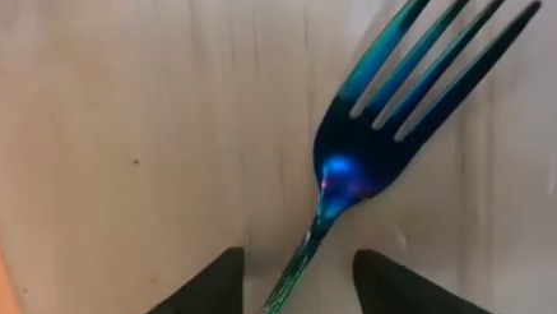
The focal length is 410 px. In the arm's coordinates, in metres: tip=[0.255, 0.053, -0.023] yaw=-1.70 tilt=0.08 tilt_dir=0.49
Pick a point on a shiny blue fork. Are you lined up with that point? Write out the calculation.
Shiny blue fork: at (362, 157)
Going straight down, the gripper lands at: (304, 264)
Error right in the picture: about 0.011 m
Error up in the picture: about 0.032 m
Picture right, in the arm's axes = (cos(yaw), sin(yaw)) = (cos(-1.70), sin(-1.70)) = (-0.129, -0.992)
Picture up, in the arm's axes = (-sin(yaw), cos(yaw)) = (0.992, -0.129)
Move = error right * picture right + error up * picture up = 0.011 * (-0.129, -0.992) + 0.032 * (0.992, -0.129) = (0.030, -0.015) m
Target = tip + move = (0.255, 0.053) + (0.030, -0.015) = (0.285, 0.038) m
Distance to move = sqrt(0.030^2 + (-0.015)^2) = 0.034 m
Lined up (within 0.02 m)? 0.034 >= 0.02, so no
